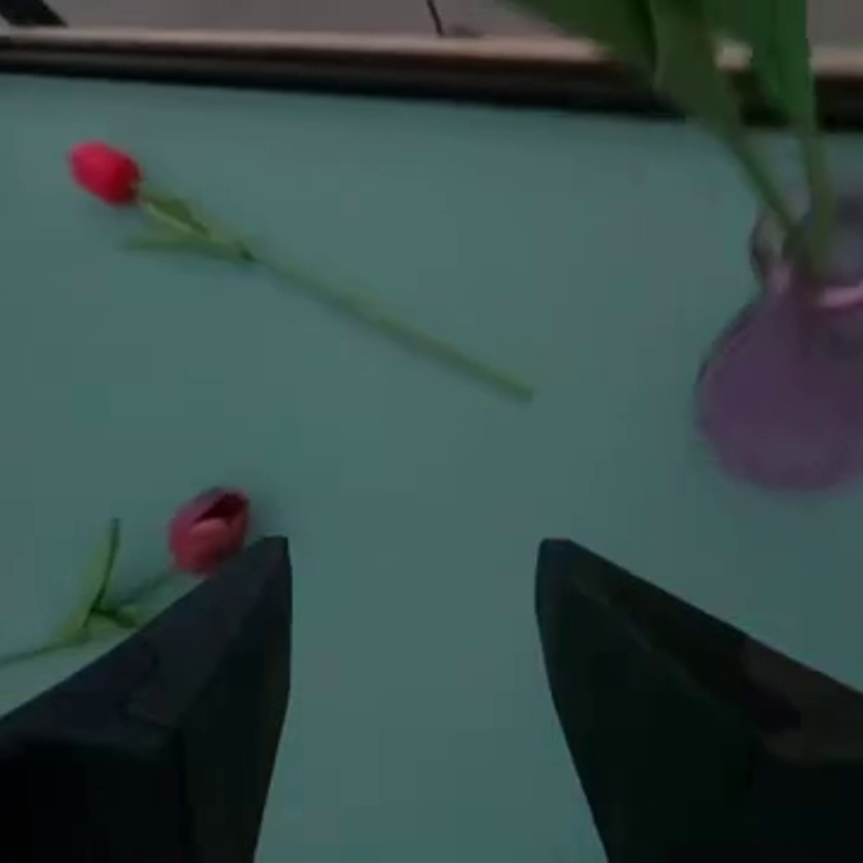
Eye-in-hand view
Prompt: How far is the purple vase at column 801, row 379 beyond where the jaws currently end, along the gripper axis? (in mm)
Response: Approx. 142 millimeters.

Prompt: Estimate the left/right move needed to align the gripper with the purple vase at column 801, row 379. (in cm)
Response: I'd say 13.4 centimeters to the right.

